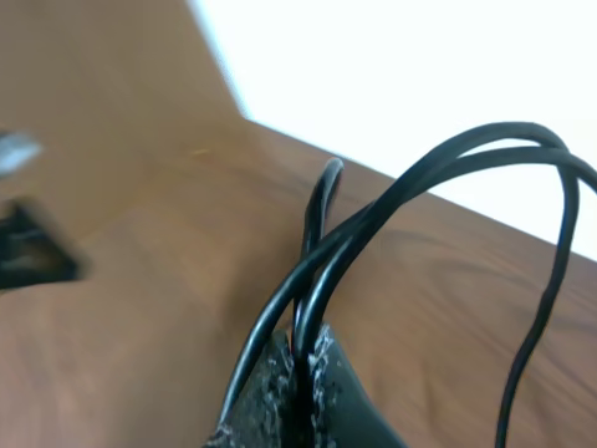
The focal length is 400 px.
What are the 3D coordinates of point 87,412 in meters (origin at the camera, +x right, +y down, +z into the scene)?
(-0.272, 0.243, 0.512)

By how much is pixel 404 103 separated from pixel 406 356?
29.7 centimetres

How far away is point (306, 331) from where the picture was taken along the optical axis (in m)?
0.090

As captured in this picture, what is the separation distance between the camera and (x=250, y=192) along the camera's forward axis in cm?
72.9

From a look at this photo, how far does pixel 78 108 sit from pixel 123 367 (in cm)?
48.3

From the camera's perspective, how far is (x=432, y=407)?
388 mm

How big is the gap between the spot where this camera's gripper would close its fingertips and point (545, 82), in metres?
0.364

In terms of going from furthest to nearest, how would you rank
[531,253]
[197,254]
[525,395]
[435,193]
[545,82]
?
[197,254]
[435,193]
[531,253]
[525,395]
[545,82]

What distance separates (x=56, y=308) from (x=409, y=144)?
63.3 cm

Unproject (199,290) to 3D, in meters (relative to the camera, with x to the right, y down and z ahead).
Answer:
(-0.148, 0.099, 0.598)

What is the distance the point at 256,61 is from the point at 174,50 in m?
0.201

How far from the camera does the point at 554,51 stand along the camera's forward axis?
1.067ft

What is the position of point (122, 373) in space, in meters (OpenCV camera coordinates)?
(-0.237, 0.202, 0.537)

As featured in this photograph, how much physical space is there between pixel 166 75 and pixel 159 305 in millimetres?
482

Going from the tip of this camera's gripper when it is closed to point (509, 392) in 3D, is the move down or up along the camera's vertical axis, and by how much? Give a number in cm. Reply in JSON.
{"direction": "down", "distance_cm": 12.1}

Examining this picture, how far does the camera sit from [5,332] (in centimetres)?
68.0

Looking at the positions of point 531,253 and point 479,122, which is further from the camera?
point 531,253

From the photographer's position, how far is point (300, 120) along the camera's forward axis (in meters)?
0.744

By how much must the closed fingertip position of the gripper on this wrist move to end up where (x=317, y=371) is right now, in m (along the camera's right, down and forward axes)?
(0.005, -0.008, -0.024)

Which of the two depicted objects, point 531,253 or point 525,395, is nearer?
point 525,395

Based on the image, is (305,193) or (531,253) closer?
(531,253)

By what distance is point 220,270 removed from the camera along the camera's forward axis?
0.613 m

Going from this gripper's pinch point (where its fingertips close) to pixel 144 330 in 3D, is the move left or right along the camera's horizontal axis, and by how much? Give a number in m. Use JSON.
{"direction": "left", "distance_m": 0.220}

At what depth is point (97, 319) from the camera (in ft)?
2.058

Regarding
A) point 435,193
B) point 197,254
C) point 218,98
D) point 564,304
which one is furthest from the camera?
point 218,98

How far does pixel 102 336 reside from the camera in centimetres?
59.8

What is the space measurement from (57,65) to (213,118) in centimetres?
32.1
